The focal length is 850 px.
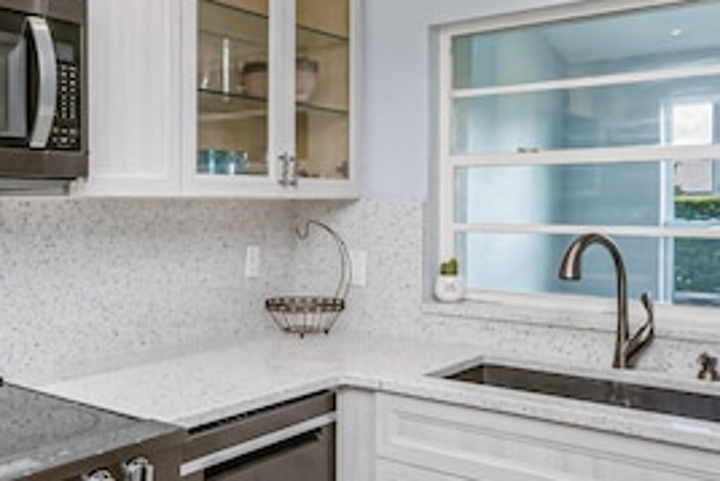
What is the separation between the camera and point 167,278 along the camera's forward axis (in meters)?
2.69

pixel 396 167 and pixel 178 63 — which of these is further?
pixel 396 167

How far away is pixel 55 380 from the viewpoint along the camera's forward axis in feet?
7.38

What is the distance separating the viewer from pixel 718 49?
2675 mm

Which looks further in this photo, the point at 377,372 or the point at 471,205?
the point at 471,205

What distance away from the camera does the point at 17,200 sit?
2186 millimetres

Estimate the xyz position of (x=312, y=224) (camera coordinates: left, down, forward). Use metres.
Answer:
(0.19, -0.06, 3.25)

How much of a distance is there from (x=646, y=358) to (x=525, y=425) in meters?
0.64

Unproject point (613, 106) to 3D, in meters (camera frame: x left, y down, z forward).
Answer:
(-0.78, -0.42, 2.84)

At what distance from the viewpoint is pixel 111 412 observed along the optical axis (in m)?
1.86

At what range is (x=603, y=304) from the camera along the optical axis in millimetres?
2846

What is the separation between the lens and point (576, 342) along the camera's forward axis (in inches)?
108

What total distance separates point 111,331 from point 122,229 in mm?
312

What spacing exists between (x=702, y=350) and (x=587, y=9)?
3.56ft

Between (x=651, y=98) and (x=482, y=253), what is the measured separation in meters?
0.74

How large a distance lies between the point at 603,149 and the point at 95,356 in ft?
5.60

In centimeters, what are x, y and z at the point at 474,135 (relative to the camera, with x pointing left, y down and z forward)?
(-38, -37, 310)

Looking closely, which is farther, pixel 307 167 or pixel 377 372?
pixel 307 167

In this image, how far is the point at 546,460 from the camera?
214cm

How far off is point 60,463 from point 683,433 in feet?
4.29

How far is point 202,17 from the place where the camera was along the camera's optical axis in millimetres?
2396
